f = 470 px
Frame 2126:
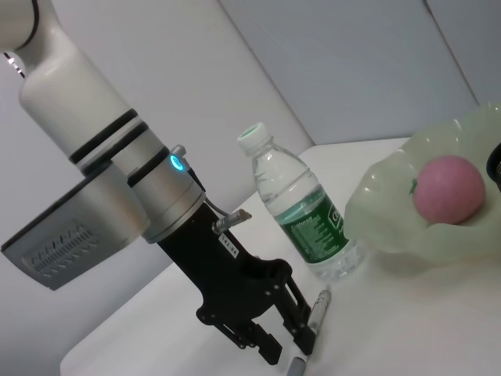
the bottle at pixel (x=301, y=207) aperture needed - 5.8 cm
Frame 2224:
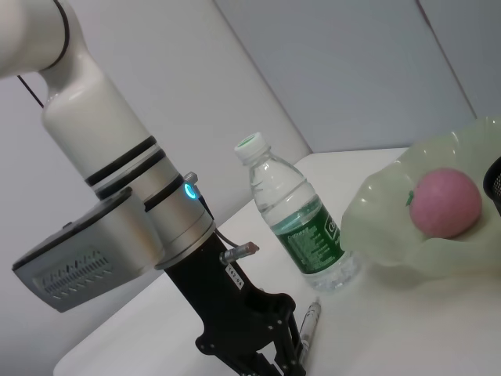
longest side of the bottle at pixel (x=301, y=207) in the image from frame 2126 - 17.8 cm
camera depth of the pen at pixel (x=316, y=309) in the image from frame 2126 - 45.5 cm
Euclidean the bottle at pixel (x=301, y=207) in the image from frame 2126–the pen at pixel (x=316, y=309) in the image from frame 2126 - 9.8 cm
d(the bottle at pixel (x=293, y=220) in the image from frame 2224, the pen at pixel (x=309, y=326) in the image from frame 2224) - 10.0 cm
